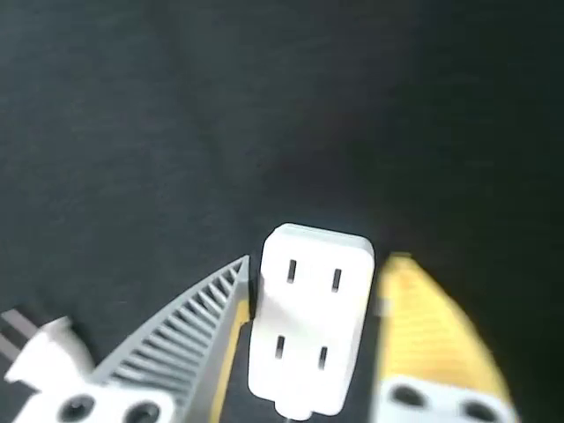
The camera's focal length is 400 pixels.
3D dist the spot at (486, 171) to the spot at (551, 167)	1.9 centimeters
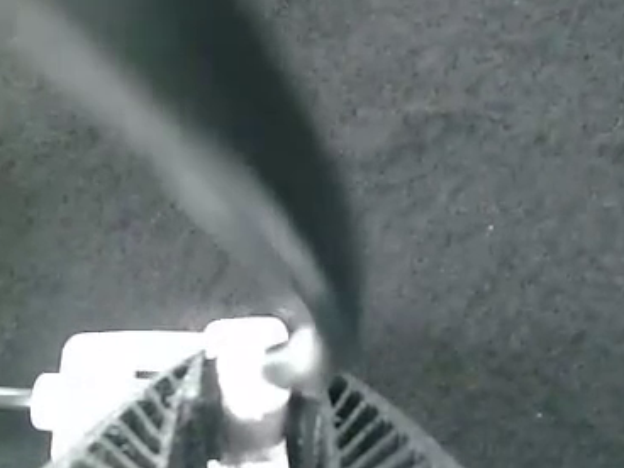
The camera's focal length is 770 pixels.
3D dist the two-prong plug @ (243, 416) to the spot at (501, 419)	5.8 centimeters
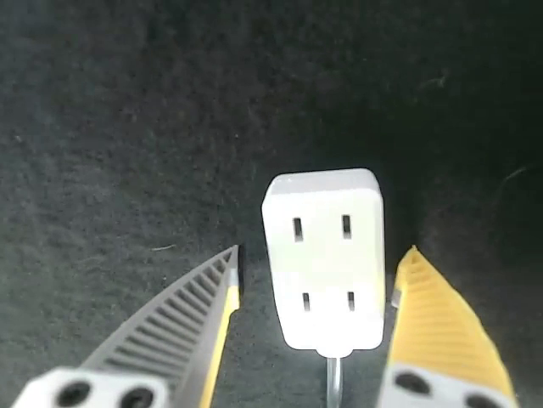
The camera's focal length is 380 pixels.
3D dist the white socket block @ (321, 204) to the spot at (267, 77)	4.1 centimeters
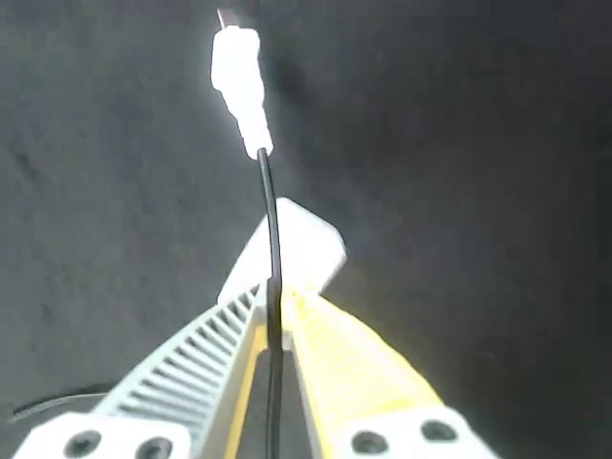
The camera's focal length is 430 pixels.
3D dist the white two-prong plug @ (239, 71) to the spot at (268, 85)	3.2 centimeters
